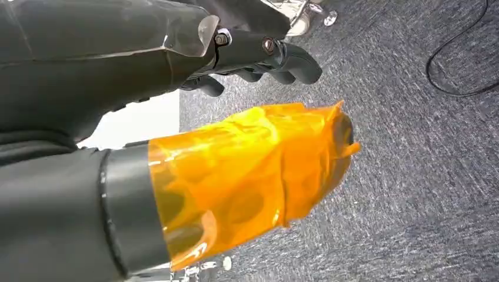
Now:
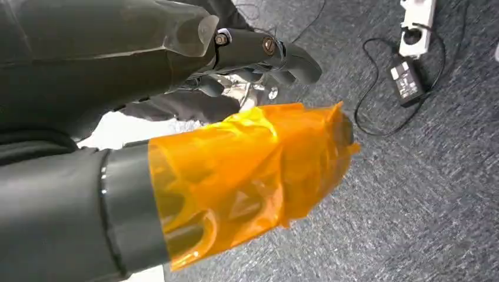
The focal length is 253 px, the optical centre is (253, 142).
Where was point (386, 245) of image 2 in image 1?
[415, 212]
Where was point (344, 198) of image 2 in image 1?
[382, 154]
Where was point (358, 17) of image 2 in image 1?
out of view
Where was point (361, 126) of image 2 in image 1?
[432, 78]
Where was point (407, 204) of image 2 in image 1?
[457, 177]
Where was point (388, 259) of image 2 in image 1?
[411, 226]
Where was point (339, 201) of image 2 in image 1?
[375, 156]
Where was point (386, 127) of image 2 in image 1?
[465, 85]
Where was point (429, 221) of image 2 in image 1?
[477, 201]
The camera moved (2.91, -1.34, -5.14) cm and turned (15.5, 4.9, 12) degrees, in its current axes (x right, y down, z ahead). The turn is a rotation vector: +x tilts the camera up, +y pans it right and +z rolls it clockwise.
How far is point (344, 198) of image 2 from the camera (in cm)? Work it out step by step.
Same point in image 1: (382, 154)
Lens distortion: small
Corrected for the turn = (382, 154) rotated by (-15.5, -4.9, -12) degrees = (367, 197)
Shift in x = 367 - 344 = 23 px
Pixels from centre = 367 - 253 = 114 px
Depth = (focal length * move right - pixels from centre * move ahead) / shift = (253 * 2.91 - 114 * (-5.14)) / 23 = (736.23 - (-585.96)) / 23 = 1322.19 / 23 = 57.5 cm
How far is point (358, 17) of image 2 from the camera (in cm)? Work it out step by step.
Same point in image 1: out of view, so can't triangulate
Estimated depth ~ 60.4 cm
